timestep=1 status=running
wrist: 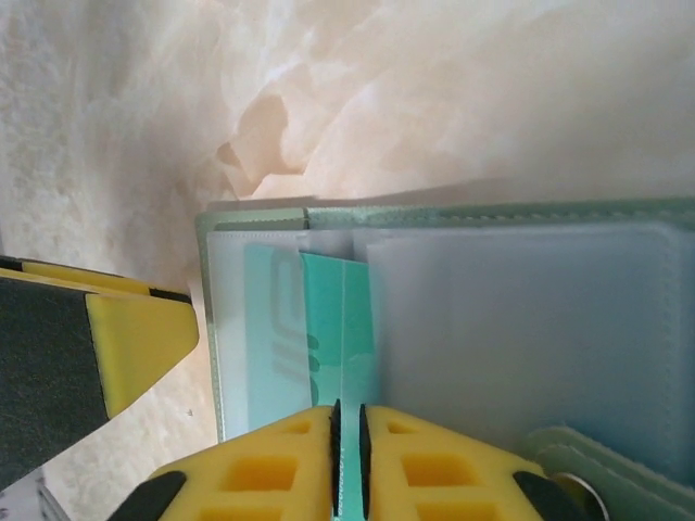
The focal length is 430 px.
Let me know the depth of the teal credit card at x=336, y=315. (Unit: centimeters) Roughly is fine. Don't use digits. Ten centimetres
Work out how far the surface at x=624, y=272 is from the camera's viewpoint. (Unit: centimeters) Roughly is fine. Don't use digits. Six centimetres
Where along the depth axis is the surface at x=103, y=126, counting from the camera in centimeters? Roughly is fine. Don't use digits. Twenty-two centimetres
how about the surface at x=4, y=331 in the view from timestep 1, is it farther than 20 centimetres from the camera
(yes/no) No
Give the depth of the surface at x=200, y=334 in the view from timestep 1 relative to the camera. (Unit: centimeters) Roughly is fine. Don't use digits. Eighteen centimetres
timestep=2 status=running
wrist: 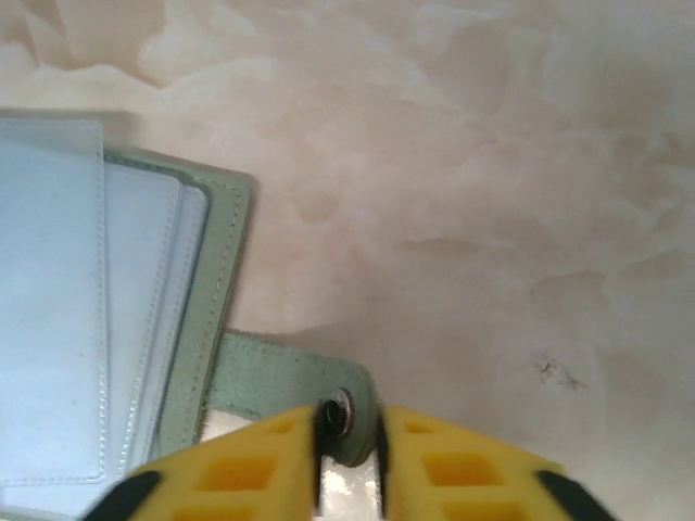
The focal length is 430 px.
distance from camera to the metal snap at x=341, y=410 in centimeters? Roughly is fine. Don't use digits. Ten centimetres
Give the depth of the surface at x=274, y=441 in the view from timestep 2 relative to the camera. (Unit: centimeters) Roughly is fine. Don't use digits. Seven centimetres
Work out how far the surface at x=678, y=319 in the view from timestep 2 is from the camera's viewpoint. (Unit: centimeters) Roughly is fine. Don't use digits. Twelve centimetres
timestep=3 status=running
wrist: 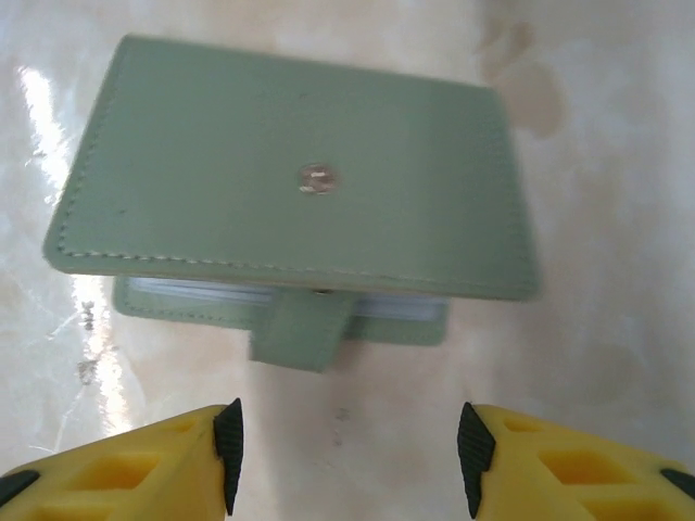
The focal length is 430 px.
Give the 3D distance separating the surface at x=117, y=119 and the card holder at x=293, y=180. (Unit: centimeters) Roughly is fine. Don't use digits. Four centimetres
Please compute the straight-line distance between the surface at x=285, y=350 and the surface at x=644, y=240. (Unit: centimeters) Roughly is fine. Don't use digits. Thirteen centimetres
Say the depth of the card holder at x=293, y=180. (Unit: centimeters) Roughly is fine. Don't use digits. Ten centimetres
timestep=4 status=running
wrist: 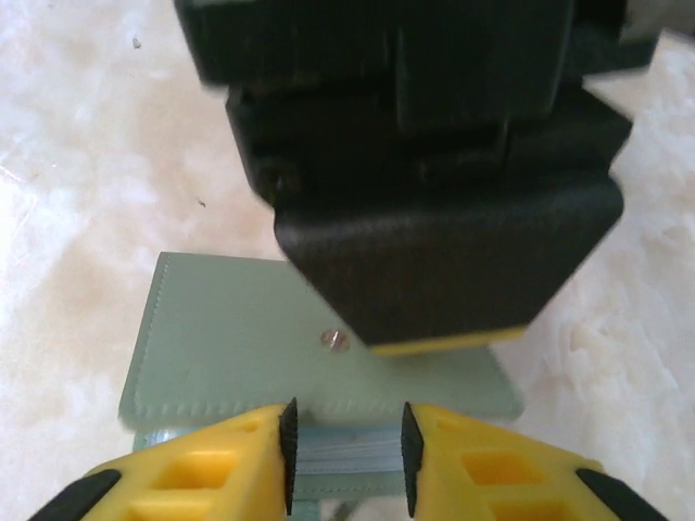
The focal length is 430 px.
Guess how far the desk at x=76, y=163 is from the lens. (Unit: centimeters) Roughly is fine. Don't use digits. Sixteen centimetres
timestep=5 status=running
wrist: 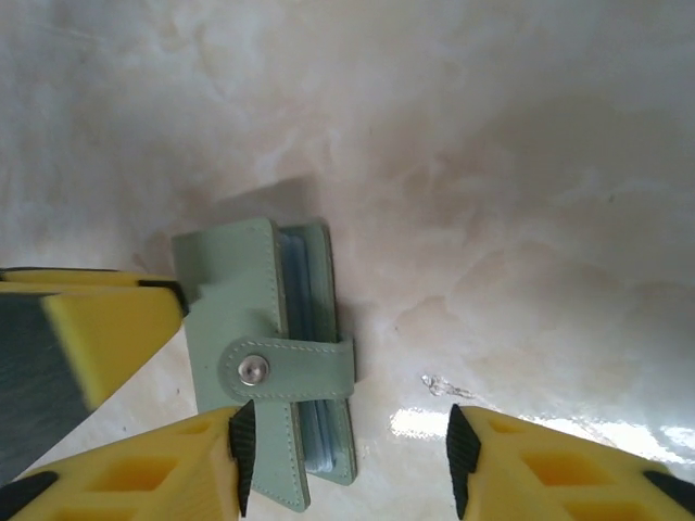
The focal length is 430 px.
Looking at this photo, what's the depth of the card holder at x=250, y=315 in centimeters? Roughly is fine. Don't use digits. Fifteen centimetres
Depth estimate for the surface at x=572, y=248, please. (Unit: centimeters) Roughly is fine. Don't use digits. Eleven centimetres
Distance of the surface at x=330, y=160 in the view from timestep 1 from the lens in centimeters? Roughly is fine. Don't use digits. Eleven centimetres
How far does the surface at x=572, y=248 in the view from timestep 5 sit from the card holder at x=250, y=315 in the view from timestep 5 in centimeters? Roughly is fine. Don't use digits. Eleven centimetres
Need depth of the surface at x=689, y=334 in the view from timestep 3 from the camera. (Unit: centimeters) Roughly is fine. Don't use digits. Sixteen centimetres
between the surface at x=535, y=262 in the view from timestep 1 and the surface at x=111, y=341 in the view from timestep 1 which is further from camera The surface at x=111, y=341 in the view from timestep 1
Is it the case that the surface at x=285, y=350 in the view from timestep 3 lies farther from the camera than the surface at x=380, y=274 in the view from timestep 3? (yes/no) Yes
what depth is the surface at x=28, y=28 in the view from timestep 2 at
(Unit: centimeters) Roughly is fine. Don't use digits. Twelve centimetres
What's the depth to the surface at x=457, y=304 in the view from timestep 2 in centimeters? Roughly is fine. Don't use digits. Twelve centimetres
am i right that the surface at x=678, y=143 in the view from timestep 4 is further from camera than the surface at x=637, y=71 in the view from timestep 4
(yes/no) Yes
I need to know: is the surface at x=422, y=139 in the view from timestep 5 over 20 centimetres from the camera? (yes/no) No
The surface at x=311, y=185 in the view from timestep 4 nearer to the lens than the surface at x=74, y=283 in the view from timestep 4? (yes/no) Yes
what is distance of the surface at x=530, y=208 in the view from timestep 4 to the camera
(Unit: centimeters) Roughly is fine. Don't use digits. Seven centimetres
